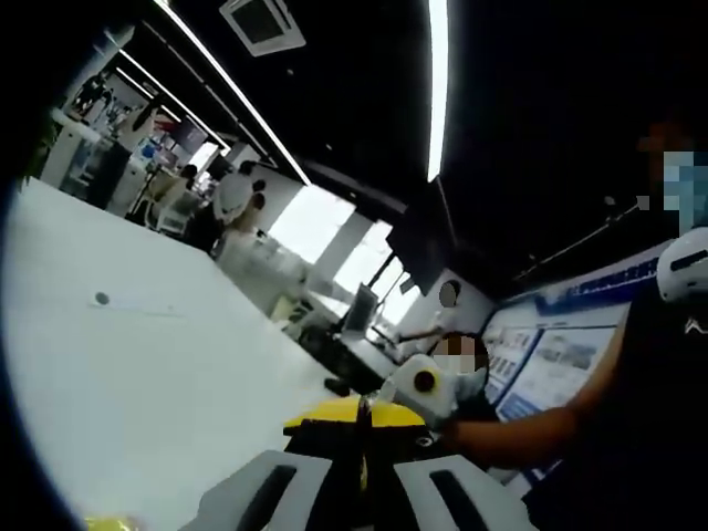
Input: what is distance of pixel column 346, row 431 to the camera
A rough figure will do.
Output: 8 centimeters
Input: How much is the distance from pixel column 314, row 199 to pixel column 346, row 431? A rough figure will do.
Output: 510 centimeters
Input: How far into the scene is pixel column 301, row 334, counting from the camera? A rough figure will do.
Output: 214 centimeters
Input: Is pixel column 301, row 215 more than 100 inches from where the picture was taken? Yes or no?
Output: yes
